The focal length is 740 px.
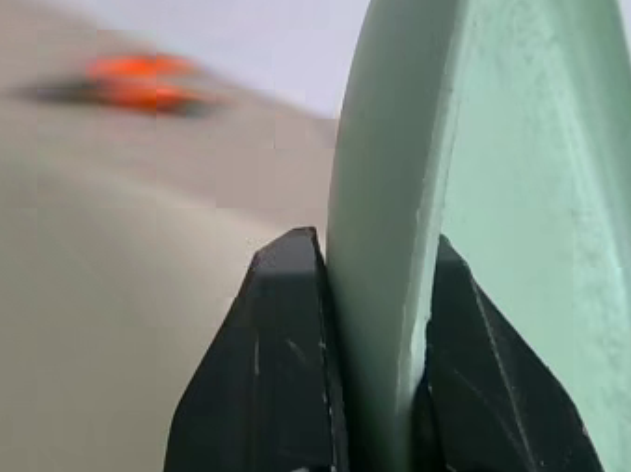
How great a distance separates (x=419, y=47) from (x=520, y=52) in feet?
0.397

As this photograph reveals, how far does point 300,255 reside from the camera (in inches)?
3.18

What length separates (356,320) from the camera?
72mm

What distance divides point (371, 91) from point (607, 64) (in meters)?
0.161

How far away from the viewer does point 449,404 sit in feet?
0.210

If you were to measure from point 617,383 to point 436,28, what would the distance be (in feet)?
0.587

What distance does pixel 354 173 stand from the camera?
78 millimetres

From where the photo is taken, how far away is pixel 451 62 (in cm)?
7.1

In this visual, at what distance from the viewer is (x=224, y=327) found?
0.234 feet

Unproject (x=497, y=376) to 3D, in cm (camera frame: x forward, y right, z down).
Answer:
(6.7, 1.6, 1.2)

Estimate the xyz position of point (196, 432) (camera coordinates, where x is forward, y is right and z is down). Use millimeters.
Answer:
(63, -10, 16)

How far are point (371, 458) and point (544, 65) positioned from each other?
158 millimetres

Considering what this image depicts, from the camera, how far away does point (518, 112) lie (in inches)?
7.29

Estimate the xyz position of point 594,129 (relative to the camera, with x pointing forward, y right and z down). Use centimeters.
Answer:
(22.1, 8.2, -3.2)

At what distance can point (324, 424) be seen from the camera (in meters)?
0.062

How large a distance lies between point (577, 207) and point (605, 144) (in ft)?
0.075

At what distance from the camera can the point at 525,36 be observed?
0.187 meters
